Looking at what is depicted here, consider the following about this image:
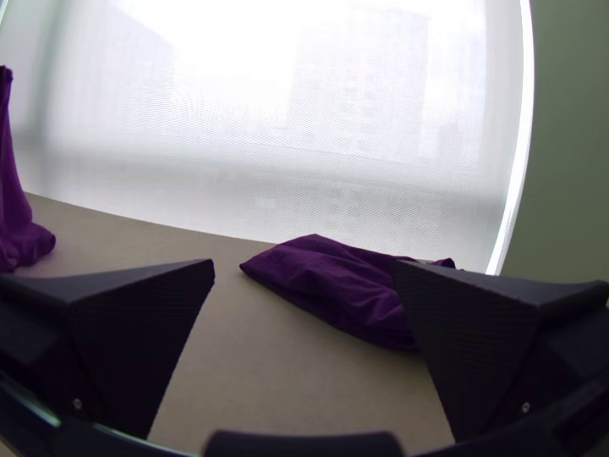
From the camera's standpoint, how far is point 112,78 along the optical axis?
1.813 ft

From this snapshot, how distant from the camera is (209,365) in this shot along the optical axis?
0.805ft

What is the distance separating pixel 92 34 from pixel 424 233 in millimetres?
1048

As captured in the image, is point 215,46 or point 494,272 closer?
point 215,46

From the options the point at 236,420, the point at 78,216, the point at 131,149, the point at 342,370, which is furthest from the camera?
the point at 131,149

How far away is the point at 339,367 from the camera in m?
0.268

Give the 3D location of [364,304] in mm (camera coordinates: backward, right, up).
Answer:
(-308, 66, -84)

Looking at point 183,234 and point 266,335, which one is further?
point 183,234

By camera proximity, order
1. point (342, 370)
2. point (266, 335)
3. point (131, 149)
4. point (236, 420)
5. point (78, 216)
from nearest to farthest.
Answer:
point (236, 420) < point (342, 370) < point (266, 335) < point (78, 216) < point (131, 149)

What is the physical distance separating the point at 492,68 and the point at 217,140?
702mm

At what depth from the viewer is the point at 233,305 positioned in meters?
0.352

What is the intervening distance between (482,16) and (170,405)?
93.0 centimetres

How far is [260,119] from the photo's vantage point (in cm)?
59.1

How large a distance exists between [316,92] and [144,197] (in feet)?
1.600

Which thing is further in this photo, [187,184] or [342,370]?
[187,184]

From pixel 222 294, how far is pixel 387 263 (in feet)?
0.755

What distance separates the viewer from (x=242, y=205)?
64.9cm

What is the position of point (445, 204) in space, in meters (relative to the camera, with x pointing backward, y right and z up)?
(-0.644, 0.340, 0.051)

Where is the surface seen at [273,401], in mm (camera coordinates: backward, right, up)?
(-217, -26, -150)

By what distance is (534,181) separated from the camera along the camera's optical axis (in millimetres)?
576

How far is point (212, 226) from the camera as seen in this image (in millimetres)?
664

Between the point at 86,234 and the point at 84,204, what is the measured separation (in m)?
0.314

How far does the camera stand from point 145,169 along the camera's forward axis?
62.7cm
